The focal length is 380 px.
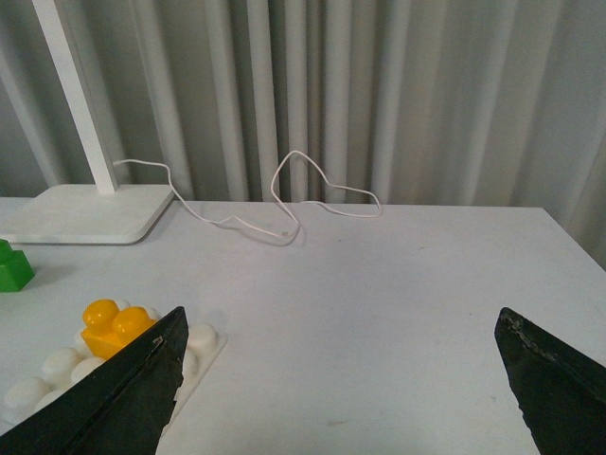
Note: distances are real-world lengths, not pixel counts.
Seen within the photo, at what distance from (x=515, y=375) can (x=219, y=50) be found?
544 millimetres

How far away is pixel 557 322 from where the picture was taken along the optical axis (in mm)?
367

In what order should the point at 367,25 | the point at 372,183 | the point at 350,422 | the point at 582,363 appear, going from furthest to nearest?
the point at 372,183 > the point at 367,25 > the point at 350,422 > the point at 582,363

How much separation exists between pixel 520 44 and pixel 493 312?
1.200 ft

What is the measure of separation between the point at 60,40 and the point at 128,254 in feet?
0.942

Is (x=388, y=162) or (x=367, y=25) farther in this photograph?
(x=388, y=162)

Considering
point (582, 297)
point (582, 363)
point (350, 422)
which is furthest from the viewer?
point (582, 297)

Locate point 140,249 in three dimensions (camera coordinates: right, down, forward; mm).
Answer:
(-212, 23, 490)

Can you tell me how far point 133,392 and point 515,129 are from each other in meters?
0.627

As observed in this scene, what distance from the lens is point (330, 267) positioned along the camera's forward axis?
451mm

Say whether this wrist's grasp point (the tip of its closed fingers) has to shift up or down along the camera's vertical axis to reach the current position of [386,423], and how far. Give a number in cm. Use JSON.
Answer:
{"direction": "down", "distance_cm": 12.2}

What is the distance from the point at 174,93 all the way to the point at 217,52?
0.094 meters

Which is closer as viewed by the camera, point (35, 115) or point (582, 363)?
point (582, 363)

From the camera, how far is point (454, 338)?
0.351 metres

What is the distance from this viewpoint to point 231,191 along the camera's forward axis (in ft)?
2.092

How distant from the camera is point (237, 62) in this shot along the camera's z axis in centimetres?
54.4

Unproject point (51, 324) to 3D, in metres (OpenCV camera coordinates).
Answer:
(-0.255, 0.094, 0.378)

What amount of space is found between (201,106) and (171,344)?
56.1cm

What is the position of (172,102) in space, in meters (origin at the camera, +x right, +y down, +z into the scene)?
(-0.197, -0.195, 0.566)

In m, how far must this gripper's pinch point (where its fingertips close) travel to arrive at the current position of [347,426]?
0.222

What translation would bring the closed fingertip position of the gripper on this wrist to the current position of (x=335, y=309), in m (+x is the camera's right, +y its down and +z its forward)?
(0.025, 0.057, 0.289)

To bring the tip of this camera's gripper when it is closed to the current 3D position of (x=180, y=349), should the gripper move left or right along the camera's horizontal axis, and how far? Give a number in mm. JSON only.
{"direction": "left", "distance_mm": 39}

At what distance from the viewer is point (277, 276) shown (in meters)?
0.438

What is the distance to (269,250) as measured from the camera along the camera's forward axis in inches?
19.01

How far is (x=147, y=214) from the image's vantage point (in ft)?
1.752

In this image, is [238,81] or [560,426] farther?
[238,81]

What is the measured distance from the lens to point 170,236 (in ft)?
1.693
